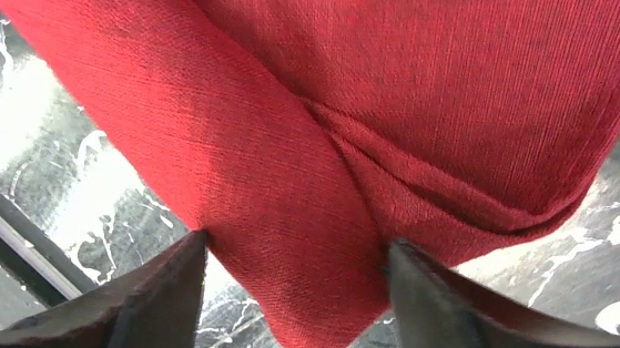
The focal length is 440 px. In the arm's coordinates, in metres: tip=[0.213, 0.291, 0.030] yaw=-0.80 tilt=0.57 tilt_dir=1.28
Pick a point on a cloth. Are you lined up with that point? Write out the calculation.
Cloth: at (328, 89)
Going straight down, the gripper lands at: (292, 245)
Gap right in the image ≈ 0.008 m
Gap up in the image ≈ 0.050 m
Image right, in the arm's axes = (cos(yaw), sin(yaw)) = (cos(-0.80), sin(-0.80)) = (0.697, -0.717)
Image up, in the arm's axes = (-sin(yaw), cos(yaw)) = (0.717, 0.697)
Move = gap right * image right + gap up * image up = 0.008 * (0.697, -0.717) + 0.050 * (0.717, 0.697) = (0.041, 0.029) m
Goal = tip + move = (0.213, 0.291) + (0.041, 0.029) = (0.254, 0.320) m
Distance to move = sqrt(0.041^2 + 0.029^2) = 0.050 m
Lined up (within 0.02 m)? 0.050 >= 0.02, so no
